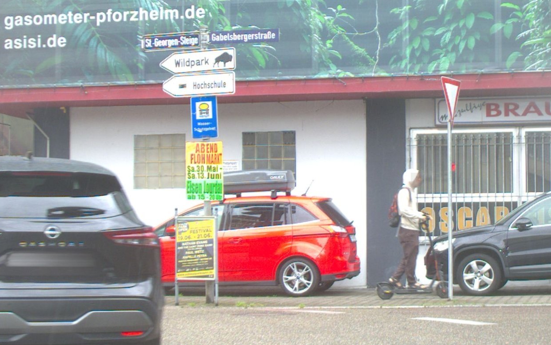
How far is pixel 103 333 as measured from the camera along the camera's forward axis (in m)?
9.77

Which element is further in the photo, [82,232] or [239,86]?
[239,86]

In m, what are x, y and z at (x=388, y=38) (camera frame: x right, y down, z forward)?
(1.90, -2.23, 25.47)

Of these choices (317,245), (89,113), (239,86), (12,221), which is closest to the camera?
(12,221)

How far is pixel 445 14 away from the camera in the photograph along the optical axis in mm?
25243

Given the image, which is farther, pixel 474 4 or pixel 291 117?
pixel 291 117

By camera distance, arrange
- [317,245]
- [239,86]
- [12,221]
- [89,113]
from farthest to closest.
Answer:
[89,113] > [317,245] > [239,86] > [12,221]

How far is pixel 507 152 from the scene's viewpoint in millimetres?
26013

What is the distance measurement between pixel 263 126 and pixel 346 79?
6.98 feet

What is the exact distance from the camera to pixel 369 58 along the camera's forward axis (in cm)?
2550

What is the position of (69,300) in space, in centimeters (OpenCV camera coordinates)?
(-132, 82, 968)

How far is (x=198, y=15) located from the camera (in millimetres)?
26185

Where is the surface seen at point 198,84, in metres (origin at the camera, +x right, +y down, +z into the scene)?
(-1.14, -1.30, 22.61)

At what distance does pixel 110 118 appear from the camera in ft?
90.7

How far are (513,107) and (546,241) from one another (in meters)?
3.41

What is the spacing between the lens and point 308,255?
80.4ft

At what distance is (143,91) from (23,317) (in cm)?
1698

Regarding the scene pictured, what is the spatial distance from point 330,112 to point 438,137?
6.47ft

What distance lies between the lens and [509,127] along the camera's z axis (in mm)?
26073

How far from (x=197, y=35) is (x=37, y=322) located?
523 inches

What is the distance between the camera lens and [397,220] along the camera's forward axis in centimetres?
2250

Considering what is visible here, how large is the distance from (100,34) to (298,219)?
6151 mm

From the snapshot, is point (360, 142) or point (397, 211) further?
point (360, 142)
